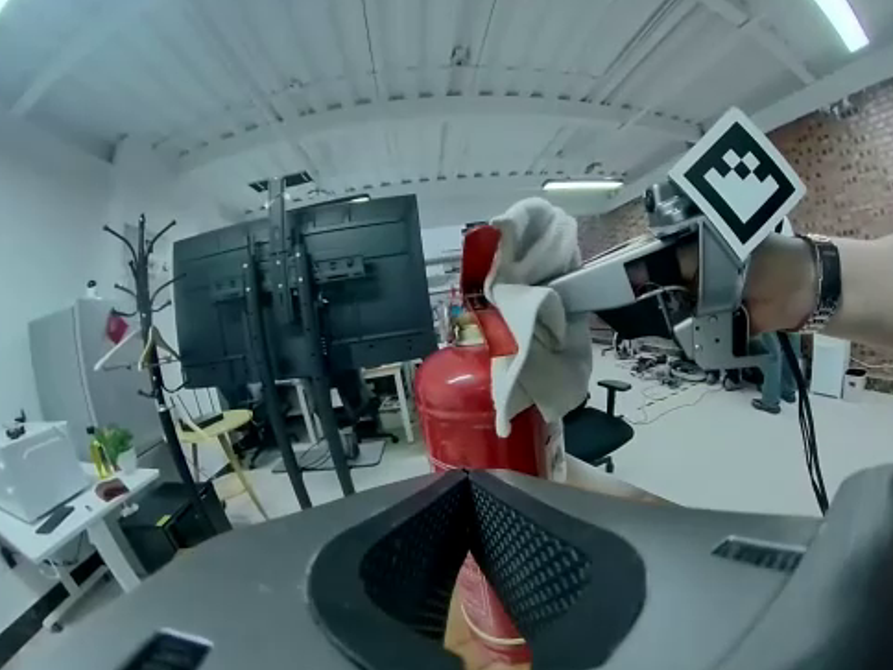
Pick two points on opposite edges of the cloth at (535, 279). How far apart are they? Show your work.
Real size ≈ 15.9 cm
Edge pixels: (530, 198), (545, 419)
Size in pixels = √((545 − 530)² + (419 − 198)²) = 222 px
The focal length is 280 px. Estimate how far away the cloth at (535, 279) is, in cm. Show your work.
Depth = focal length × real size ÷ size in pixels = 280 × 15.9 ÷ 222 = 20.1 cm
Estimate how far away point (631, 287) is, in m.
0.158
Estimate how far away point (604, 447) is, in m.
1.164
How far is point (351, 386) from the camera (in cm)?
217.0
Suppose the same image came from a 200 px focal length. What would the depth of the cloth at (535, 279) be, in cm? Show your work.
Depth = focal length × real size ÷ size in pixels = 200 × 15.9 ÷ 222 = 14.3 cm
